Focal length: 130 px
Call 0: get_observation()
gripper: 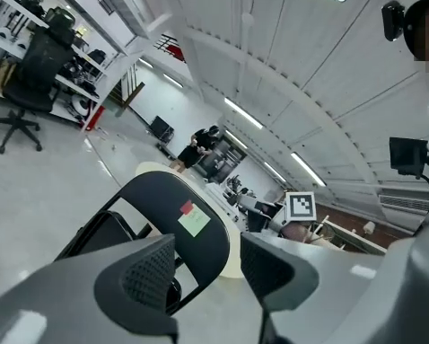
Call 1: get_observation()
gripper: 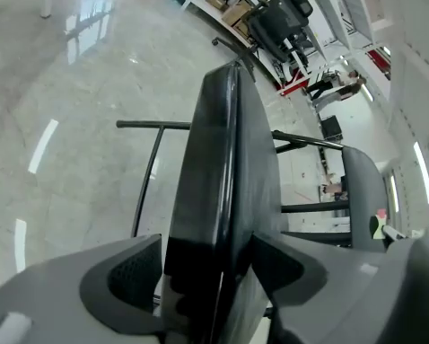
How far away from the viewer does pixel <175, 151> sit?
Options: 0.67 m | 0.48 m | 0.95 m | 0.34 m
0.67 m
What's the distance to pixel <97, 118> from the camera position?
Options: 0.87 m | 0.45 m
0.45 m
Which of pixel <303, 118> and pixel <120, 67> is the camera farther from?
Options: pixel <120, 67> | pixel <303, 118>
pixel <303, 118>
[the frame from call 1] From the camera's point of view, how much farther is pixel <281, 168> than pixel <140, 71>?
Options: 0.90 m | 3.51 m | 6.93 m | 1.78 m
0.90 m
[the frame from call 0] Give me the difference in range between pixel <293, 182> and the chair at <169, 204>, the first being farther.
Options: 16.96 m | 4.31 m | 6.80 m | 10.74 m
4.31 m
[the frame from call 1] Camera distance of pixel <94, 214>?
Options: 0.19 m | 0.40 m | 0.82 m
0.40 m
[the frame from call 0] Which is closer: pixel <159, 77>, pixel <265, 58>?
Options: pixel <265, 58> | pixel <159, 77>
pixel <265, 58>
